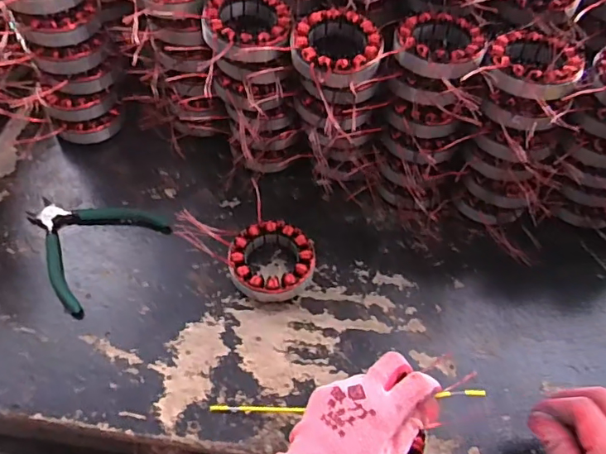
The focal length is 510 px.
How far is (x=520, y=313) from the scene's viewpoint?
0.513m

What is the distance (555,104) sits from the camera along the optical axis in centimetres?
48.0

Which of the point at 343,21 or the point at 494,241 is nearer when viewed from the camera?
the point at 343,21

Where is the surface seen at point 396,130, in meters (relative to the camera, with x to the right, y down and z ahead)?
(0.099, -0.102, 0.530)

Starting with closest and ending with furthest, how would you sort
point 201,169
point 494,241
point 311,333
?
point 311,333 → point 494,241 → point 201,169

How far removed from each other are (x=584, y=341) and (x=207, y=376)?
0.368 meters

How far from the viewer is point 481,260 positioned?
1.801ft

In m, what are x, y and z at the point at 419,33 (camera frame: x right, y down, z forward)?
(0.116, -0.194, 0.504)

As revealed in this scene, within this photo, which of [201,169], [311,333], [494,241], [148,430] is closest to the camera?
[148,430]

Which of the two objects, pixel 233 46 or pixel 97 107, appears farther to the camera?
pixel 97 107

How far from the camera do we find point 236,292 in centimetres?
51.9

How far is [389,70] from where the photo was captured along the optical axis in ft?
1.658

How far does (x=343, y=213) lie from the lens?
22.92 inches

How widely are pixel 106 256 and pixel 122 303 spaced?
6.4cm

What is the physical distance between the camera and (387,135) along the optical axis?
54.1cm

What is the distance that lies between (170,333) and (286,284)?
121 millimetres

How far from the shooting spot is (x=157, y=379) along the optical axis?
1.518 ft

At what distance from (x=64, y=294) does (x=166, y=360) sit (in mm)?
127

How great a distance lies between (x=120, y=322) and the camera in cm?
49.4

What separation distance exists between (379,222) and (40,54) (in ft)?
1.346

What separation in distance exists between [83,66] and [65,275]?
0.229m

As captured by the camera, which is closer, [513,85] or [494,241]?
[513,85]

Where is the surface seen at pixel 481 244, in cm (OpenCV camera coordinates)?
(19.9, 1.9, 56.1)
